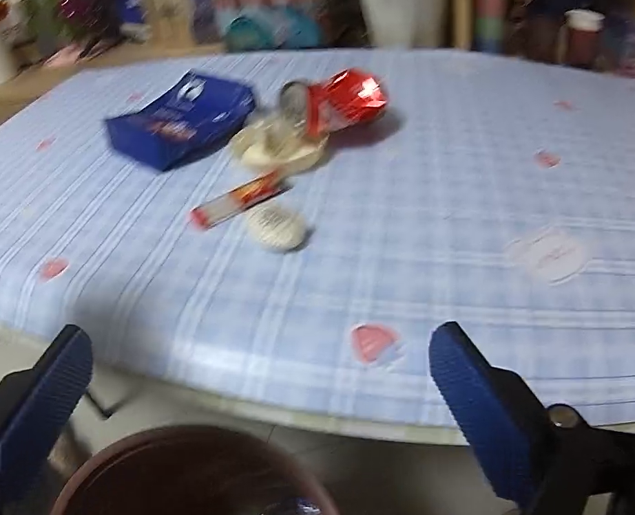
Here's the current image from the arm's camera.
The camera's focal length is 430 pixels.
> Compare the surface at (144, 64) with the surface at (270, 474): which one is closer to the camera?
The surface at (270, 474)
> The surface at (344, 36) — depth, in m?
Around 0.76 m
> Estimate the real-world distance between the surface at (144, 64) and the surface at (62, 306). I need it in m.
Around 0.61 m
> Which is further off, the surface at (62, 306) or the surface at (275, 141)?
The surface at (275, 141)
